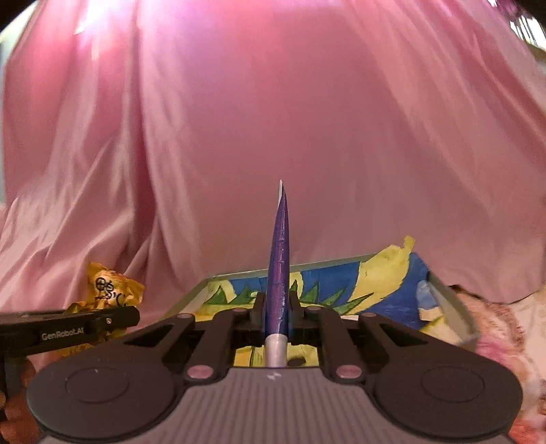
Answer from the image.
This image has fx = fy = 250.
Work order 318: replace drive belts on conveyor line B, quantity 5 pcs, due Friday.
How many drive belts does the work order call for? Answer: The work order calls for 5 pcs.
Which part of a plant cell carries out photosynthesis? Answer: The chloroplast
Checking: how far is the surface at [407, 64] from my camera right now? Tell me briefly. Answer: 31.5 cm, roughly.
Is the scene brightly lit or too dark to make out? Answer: Brightly lit
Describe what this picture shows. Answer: A black gripper holds a thin dark-blue item upright in front of a blue, yellow and green patterned container, with a shiny gold-orange packet at the left and draped pink fabric behind.
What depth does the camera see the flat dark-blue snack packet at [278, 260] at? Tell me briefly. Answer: About 13.2 cm from the camera.
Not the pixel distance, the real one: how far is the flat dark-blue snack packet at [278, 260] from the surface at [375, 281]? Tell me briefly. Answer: Just about 26.3 cm.
